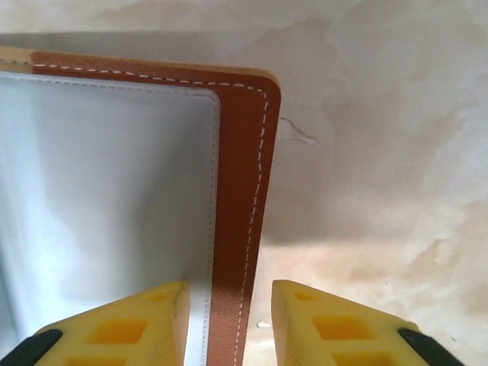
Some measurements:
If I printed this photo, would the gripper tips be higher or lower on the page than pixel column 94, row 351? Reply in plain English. In the photo, the gripper tips appear higher than pixel column 94, row 351.
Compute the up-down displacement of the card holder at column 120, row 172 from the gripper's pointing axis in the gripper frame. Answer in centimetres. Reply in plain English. Just 3.5 centimeters up.
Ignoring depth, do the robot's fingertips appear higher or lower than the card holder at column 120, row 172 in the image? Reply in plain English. The robot's fingertips are lower in the image.
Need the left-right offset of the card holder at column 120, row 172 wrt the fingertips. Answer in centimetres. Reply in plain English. Best guess: 3.1 centimeters left.
